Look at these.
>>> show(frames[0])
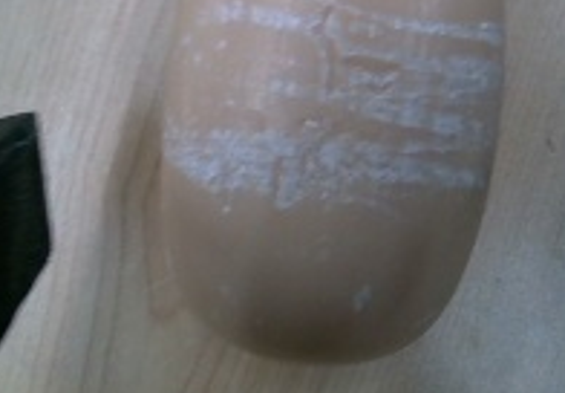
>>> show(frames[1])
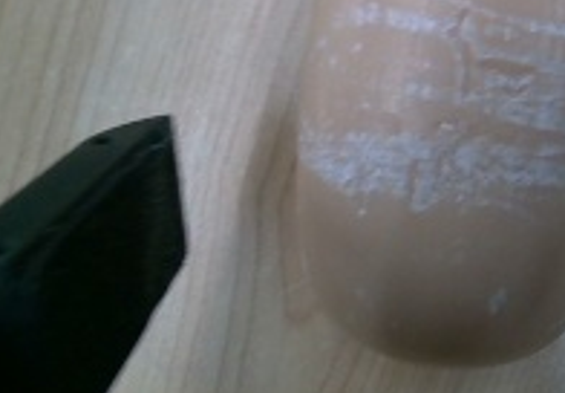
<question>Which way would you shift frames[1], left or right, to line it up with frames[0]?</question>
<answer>Left.</answer>
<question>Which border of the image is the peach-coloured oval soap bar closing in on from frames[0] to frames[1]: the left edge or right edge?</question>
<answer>Right edge.</answer>
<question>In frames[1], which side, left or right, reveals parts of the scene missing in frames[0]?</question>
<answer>Left.</answer>
